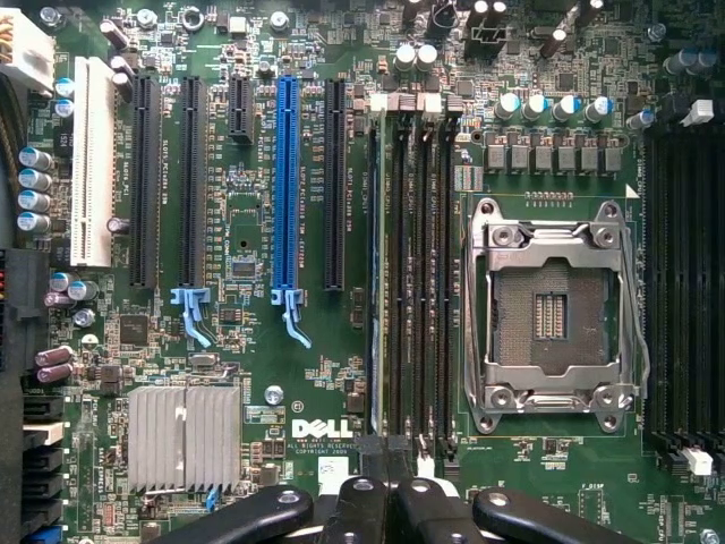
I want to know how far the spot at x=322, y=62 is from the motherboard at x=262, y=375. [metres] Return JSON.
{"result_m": 0.142}
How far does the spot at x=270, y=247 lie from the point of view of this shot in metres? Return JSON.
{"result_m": 0.197}
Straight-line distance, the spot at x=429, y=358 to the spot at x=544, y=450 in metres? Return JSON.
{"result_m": 0.067}
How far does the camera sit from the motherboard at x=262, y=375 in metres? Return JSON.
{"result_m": 0.196}
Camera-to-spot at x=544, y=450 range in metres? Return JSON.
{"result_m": 0.199}
